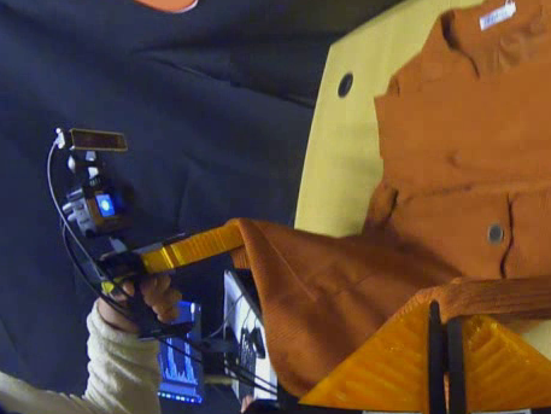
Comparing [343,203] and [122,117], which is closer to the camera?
[343,203]

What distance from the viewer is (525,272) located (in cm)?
29.1

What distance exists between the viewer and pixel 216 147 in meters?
1.178

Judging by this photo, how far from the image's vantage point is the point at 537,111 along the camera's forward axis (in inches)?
11.16

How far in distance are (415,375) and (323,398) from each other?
0.086 ft

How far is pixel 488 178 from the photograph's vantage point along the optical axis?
13.34 inches

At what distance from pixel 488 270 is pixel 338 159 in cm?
43.3

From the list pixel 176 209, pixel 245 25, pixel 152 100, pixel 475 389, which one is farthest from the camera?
pixel 176 209

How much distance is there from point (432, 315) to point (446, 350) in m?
0.024

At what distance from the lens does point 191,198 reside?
4.236ft

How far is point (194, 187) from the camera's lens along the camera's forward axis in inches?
50.32

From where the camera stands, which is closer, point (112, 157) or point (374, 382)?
point (374, 382)

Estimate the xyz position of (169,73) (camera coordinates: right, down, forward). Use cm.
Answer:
(-32.8, -38.9, 101.6)

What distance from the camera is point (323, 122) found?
816 mm

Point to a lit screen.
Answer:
[177, 374]

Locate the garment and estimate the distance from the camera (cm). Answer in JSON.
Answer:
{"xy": [539, 143], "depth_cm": 27.4}

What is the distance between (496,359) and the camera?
0.298 feet

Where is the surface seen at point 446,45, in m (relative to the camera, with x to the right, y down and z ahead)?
(0.210, -0.237, 0.422)

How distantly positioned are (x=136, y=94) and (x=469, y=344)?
1.119 m
